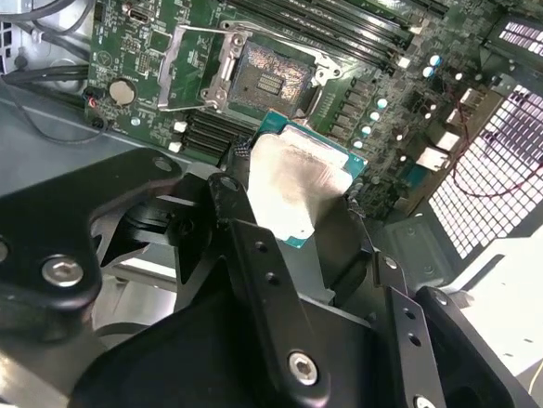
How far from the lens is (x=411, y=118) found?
1.053ft

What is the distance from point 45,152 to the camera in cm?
27.4

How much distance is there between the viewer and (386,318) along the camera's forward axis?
0.089 m

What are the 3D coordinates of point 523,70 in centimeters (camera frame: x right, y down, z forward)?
(17.6, -9.4, 25.9)

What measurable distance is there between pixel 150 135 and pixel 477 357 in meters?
0.306

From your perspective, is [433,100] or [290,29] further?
[433,100]

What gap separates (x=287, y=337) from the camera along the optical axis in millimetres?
64

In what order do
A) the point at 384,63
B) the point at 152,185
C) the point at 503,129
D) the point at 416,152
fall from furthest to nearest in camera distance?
1. the point at 416,152
2. the point at 384,63
3. the point at 503,129
4. the point at 152,185

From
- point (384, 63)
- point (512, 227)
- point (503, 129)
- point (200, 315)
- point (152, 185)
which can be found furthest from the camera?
point (384, 63)

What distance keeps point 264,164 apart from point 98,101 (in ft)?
0.774

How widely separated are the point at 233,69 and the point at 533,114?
0.709 ft

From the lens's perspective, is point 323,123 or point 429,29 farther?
point 323,123

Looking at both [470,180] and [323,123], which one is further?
[323,123]

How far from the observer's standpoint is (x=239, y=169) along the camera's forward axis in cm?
12.4

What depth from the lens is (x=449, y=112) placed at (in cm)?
30.5

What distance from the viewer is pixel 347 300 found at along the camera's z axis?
110mm

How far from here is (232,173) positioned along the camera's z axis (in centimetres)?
12.1

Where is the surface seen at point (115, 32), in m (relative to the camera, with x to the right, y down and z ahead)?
(-0.121, -0.133, 0.283)

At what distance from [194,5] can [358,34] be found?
12.6 centimetres

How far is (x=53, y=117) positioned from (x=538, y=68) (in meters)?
0.362

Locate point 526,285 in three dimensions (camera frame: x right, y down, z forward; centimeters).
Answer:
(32.3, 10.4, 46.6)

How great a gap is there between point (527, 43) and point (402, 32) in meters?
0.082

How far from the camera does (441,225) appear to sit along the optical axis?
301 mm
